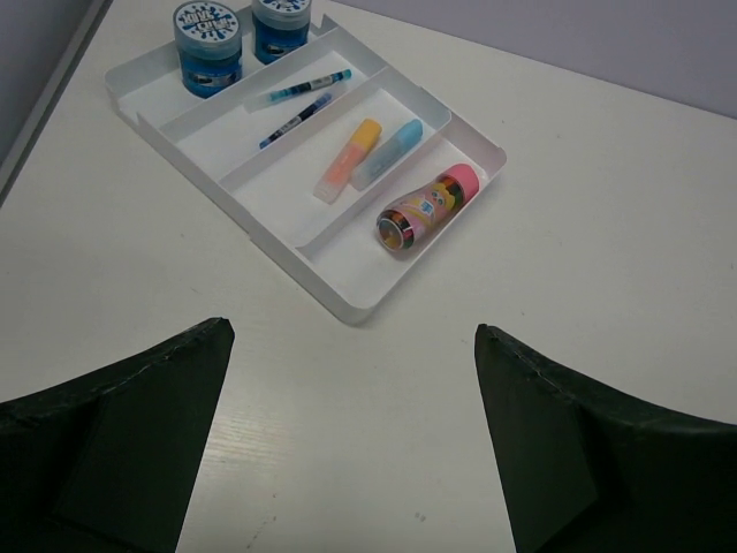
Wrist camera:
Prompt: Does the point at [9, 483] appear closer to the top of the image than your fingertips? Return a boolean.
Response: False

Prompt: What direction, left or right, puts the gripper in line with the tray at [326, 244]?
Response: left

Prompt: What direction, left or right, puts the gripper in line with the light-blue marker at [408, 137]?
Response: right

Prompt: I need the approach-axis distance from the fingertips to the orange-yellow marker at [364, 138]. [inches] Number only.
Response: 13.6

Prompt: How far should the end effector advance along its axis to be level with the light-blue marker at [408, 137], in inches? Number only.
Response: 14.0

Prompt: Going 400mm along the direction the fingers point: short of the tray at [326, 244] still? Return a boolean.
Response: False

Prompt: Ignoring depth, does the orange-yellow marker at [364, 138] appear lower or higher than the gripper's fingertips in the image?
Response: Higher

